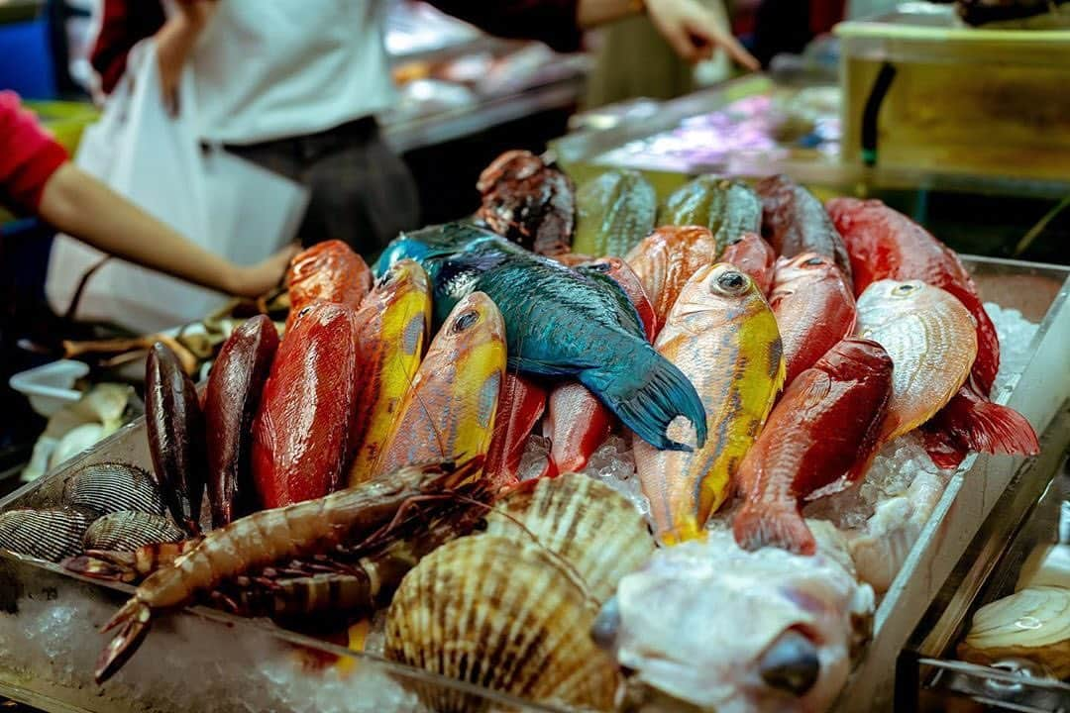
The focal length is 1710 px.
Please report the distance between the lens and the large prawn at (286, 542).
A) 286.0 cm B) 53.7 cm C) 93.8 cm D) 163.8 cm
C
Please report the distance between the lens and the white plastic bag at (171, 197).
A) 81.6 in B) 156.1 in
A
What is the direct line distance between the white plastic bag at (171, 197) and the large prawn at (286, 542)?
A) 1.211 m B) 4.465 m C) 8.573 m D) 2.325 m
A
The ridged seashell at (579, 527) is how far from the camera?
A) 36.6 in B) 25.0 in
A
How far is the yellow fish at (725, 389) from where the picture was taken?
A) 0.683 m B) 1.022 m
B
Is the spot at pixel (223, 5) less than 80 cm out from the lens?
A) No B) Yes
A
